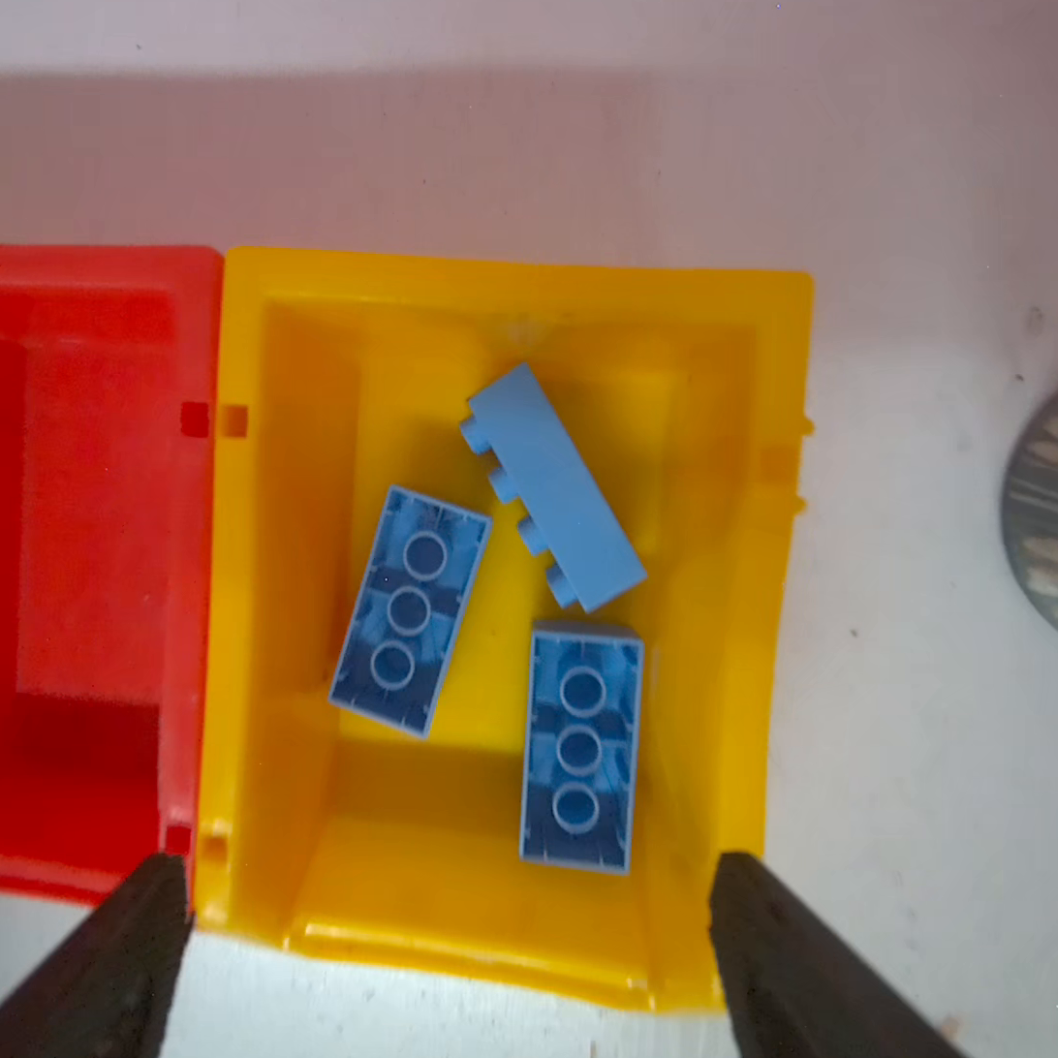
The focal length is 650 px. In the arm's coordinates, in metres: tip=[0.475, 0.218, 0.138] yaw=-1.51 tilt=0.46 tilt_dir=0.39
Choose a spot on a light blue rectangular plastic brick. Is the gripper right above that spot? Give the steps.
Light blue rectangular plastic brick: at (512, 426)
Where the gripper would land: (495, 670)
Offset right in the picture ~ 0.006 m
Offset up in the picture ~ 0.070 m
Picture right, in the arm's axes = (cos(yaw), sin(yaw)) = (cos(-1.51), sin(-1.51)) = (0.061, -0.998)
Picture up, in the arm's axes = (-sin(yaw), cos(yaw)) = (0.998, 0.061)
Move = offset right * picture right + offset up * picture up = 0.006 * (0.061, -0.998) + 0.070 * (0.998, 0.061) = (0.070, -0.002) m
Target = tip + move = (0.475, 0.218) + (0.070, -0.002) = (0.545, 0.216) m
Length of the move = sqrt(0.070**2 + (-0.002)**2) = 0.070 m
Lined up (within 0.02 m)? 0.070 >= 0.02, so no
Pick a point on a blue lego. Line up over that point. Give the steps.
Blue lego: at (428, 539)
Where the gripper would land: (495, 670)
Offset right in the picture ~ -0.019 m
Offset up in the picture ~ 0.041 m
Picture right, in the arm's axes = (cos(yaw), sin(yaw)) = (cos(-1.51), sin(-1.51)) = (0.061, -0.998)
Picture up, in the arm's axes = (-sin(yaw), cos(yaw)) = (0.998, 0.061)
Move = offset right * picture right + offset up * picture up = -0.019 * (0.061, -0.998) + 0.041 * (0.998, 0.061) = (0.040, 0.021) m
Target = tip + move = (0.475, 0.218) + (0.040, 0.021) = (0.515, 0.239) m
Length of the move = sqrt(0.040**2 + 0.021**2) = 0.045 m
Already lined up (within 0.02 m)? 0.045 >= 0.02, so no
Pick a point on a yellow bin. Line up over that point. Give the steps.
Yellow bin: at (357, 825)
Where the gripper would land: (495, 670)
Offset right in the picture ~ -0.045 m
Offset up in the picture ~ -0.048 m
Picture right, in the arm's axes = (cos(yaw), sin(yaw)) = (cos(-1.51), sin(-1.51)) = (0.061, -0.998)
Picture up, in the arm's axes = (-sin(yaw), cos(yaw)) = (0.998, 0.061)
Move = offset right * picture right + offset up * picture up = -0.045 * (0.061, -0.998) + (-0.048) * (0.998, 0.061) = (-0.051, 0.042) m
Target = tip + move = (0.475, 0.218) + (-0.051, 0.042) = (0.424, 0.260) m
Length of the move = sqrt((-0.051)**2 + 0.042**2) = 0.066 m
Already lined up (within 0.02 m)? 0.066 >= 0.02, so no
